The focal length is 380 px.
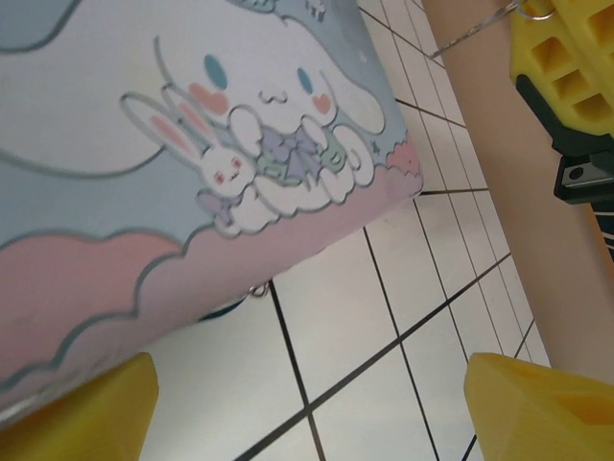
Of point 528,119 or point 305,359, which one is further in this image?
point 528,119

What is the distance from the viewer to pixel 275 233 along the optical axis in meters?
0.085

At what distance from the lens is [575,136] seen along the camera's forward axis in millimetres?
137

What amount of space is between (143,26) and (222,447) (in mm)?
135

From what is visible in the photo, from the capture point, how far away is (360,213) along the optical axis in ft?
0.377

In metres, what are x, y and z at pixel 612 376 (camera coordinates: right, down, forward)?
(0.443, 0.206, 0.542)

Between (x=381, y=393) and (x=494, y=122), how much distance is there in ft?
1.730

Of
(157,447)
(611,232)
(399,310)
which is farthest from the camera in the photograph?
(611,232)

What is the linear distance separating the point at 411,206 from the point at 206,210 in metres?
0.283

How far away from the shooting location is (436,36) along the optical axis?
63.7cm

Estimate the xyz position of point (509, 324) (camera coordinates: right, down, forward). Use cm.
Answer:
(24.5, 10.9, 45.0)

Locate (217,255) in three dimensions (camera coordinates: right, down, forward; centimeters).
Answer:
(-1.7, 0.4, 7.2)

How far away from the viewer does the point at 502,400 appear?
0.257ft

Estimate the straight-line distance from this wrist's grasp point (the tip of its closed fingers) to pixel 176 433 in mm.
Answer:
65

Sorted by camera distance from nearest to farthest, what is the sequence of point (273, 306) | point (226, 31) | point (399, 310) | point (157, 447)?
point (226, 31) < point (157, 447) < point (273, 306) < point (399, 310)

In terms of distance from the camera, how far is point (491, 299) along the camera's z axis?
42.4 cm

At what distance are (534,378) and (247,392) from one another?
0.110 m

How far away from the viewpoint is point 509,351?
417mm

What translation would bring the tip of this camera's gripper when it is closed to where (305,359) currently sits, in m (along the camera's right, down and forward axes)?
(-0.001, 0.027, 0.089)

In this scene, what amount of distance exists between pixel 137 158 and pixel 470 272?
394mm

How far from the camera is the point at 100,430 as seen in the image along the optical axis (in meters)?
0.071

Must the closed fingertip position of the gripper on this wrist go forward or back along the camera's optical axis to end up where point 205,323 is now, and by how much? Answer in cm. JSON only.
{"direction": "forward", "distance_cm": 5.4}

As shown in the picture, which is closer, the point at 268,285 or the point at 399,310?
the point at 268,285

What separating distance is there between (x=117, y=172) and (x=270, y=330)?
0.123 metres

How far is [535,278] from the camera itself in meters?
0.576

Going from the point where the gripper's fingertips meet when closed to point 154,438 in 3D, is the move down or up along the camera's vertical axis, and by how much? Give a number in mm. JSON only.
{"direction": "down", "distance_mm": 32}

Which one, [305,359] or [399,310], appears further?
[399,310]
